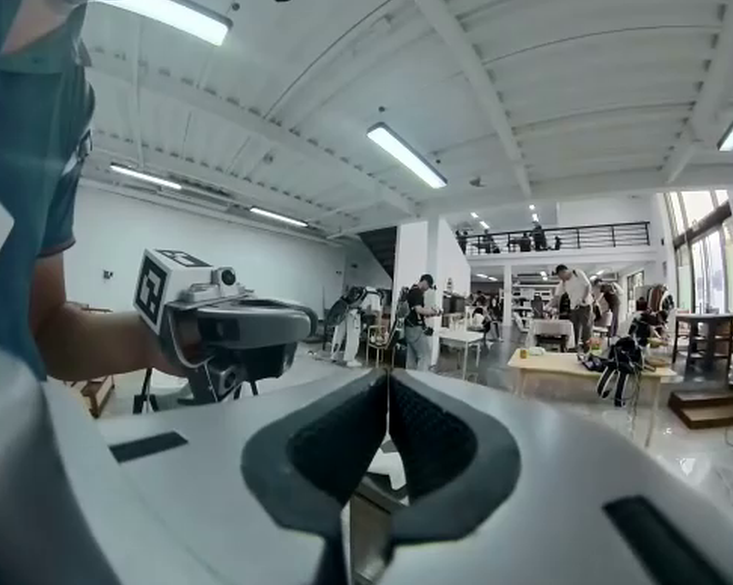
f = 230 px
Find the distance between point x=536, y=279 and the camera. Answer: ~4.74 metres
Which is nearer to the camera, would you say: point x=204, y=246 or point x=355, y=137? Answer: point x=355, y=137
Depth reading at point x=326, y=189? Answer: ~3.45 metres
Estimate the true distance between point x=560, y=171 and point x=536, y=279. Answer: ~3.61 metres
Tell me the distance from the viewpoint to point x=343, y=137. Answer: ~2.08 metres
